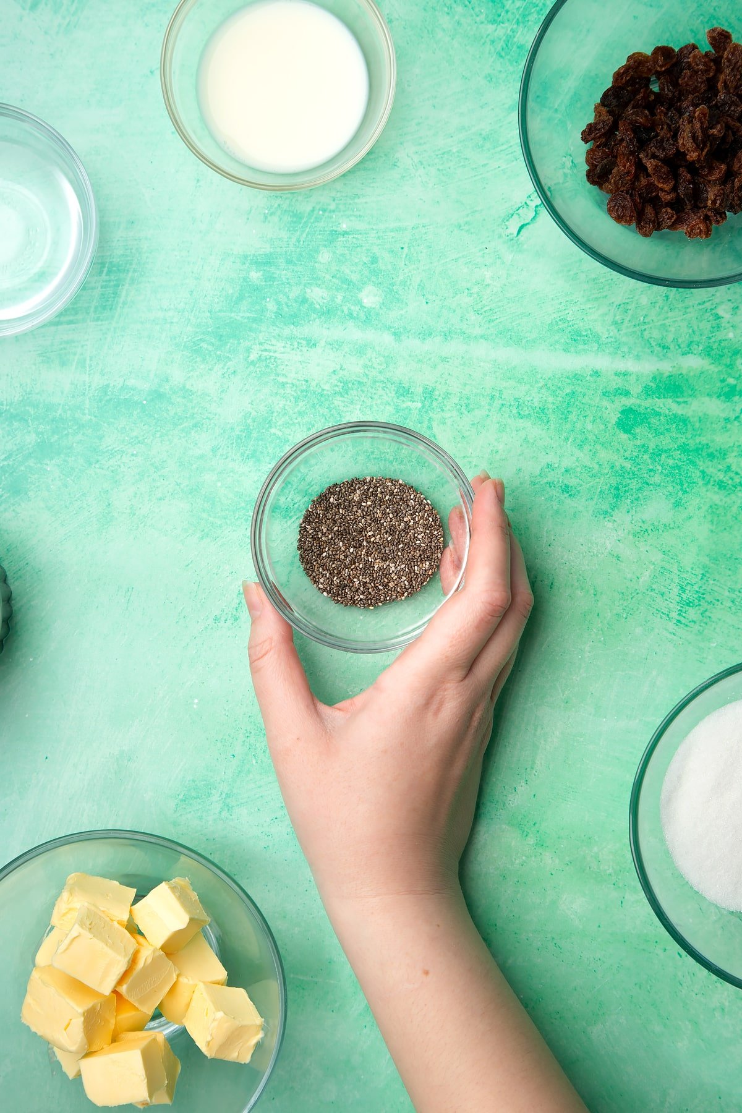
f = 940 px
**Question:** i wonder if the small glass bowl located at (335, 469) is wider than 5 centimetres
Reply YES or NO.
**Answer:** YES

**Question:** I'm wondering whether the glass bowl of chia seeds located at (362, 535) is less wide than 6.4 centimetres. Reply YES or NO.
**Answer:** NO

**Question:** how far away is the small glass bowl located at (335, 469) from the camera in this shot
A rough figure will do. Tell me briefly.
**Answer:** It's about 35 centimetres away.

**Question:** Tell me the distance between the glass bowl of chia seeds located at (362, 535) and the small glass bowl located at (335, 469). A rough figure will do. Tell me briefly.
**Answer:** It's about 3 centimetres.

